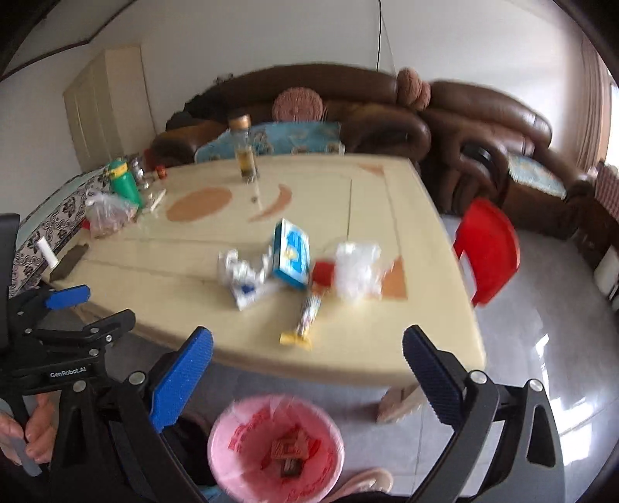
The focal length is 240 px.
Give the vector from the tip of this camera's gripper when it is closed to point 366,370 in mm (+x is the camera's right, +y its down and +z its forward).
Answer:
(72, 97, 134)

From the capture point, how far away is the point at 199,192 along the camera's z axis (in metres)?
0.677

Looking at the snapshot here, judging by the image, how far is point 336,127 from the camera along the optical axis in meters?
1.284

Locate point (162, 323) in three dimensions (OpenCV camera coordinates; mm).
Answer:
(-234, 100, 326)

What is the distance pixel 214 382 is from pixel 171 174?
2.860 feet

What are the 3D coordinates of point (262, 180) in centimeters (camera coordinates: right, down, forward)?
(-13.5, -24.6, 68.7)

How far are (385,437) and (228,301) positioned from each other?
58.4 cm

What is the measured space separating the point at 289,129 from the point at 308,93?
376mm

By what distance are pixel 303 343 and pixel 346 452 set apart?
50.5 cm

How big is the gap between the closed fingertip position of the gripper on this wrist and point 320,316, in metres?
0.202

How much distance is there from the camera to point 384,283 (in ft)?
1.186

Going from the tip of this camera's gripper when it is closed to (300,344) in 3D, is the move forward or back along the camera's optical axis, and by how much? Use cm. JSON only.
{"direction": "forward", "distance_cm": 14.2}

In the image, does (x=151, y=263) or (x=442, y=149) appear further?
(x=442, y=149)

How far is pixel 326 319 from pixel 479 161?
4.364 feet

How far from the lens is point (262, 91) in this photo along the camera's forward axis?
1.494 m

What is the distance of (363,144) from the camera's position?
3.743ft

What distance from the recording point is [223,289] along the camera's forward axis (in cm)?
37.5

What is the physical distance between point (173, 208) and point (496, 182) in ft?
5.338

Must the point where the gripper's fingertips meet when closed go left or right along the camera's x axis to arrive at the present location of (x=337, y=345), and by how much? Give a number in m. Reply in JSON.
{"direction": "right", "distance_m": 0.039}

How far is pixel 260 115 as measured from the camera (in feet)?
5.095

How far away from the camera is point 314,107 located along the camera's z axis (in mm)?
1399

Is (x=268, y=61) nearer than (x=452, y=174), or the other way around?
(x=452, y=174)

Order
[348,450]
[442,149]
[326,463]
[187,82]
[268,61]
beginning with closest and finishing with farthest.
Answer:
[326,463] → [348,450] → [442,149] → [268,61] → [187,82]

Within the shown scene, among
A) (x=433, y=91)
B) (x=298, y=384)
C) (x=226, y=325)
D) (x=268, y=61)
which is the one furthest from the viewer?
(x=268, y=61)

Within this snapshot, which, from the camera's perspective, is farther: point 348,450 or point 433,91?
point 433,91

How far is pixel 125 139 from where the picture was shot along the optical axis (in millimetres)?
1751

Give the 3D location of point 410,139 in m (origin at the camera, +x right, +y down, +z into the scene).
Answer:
(0.536, -0.629, 1.024)
